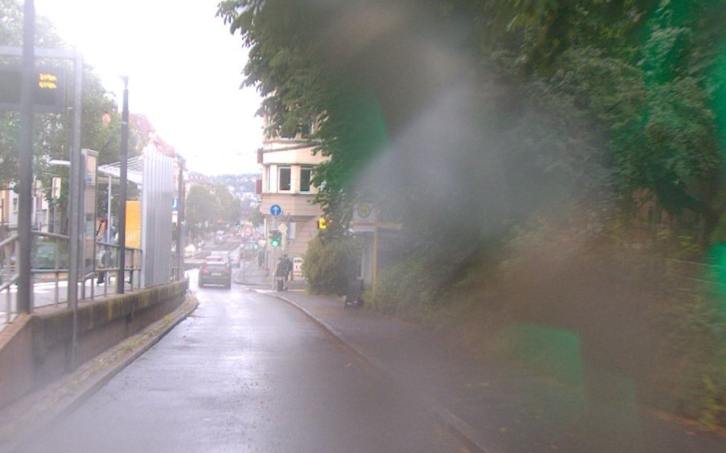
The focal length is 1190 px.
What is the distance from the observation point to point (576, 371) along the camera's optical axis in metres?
15.1

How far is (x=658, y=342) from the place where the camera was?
13.9 meters

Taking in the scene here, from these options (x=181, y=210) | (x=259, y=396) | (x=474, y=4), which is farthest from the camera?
(x=181, y=210)

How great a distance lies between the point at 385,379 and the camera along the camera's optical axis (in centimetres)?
1621

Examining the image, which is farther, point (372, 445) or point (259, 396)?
point (259, 396)

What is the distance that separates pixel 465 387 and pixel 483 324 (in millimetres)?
7480

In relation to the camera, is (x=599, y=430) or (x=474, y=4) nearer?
(x=599, y=430)

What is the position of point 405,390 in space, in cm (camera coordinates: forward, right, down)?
(1473, 53, 195)

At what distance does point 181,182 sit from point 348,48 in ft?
97.7

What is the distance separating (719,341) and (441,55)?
13.4 feet

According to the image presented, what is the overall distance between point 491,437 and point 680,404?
270 centimetres

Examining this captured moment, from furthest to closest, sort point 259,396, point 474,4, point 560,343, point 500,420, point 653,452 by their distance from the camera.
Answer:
1. point 560,343
2. point 259,396
3. point 474,4
4. point 500,420
5. point 653,452

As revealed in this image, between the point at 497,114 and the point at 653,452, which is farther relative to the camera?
the point at 497,114

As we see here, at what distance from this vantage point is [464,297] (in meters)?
28.3

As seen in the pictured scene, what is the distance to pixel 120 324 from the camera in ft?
69.3

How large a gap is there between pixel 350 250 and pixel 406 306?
77.8 feet

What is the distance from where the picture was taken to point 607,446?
9.53 metres

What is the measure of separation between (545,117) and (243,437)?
38.2 feet

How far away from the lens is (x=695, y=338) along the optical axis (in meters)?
13.3

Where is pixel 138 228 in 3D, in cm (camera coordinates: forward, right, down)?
(2790, -532, 6)

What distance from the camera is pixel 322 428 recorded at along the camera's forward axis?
37.1 feet

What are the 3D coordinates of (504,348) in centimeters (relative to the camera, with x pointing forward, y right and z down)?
(1948, 231, 191)

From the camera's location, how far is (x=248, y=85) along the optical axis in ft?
98.5
